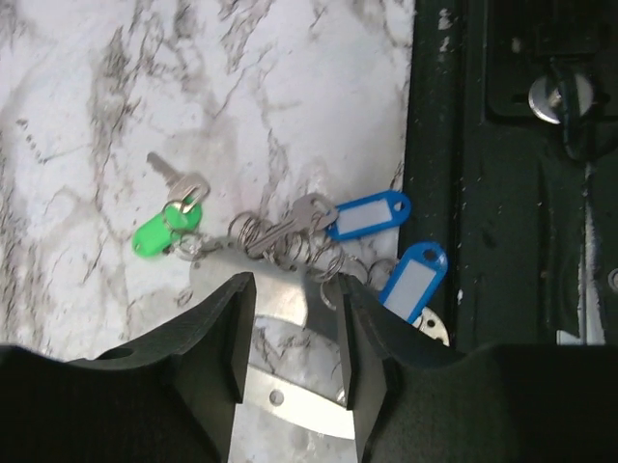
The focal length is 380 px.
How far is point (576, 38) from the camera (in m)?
0.199
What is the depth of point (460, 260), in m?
0.202
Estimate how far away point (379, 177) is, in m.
0.216
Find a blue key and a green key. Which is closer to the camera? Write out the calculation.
Blue key: pixel (372, 214), depth ≈ 21.0 cm
Green key: pixel (153, 236), depth ≈ 23.4 cm
Compare the depths: 21.0 < 23.4
Closer: blue key
